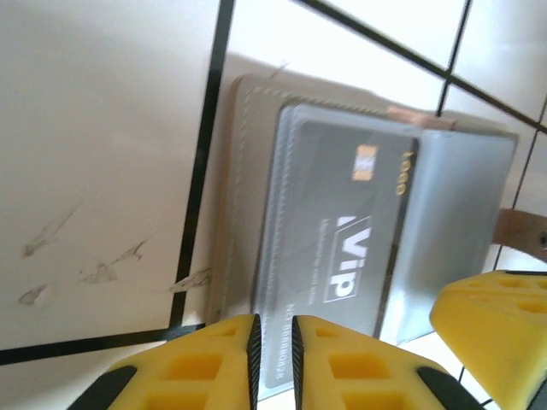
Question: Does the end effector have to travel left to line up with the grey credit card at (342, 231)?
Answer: nope

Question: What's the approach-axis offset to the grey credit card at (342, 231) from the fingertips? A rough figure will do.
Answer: About 3cm.

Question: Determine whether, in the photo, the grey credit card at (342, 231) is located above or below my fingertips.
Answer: Above.

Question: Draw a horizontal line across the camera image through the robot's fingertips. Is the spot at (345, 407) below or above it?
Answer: Below.

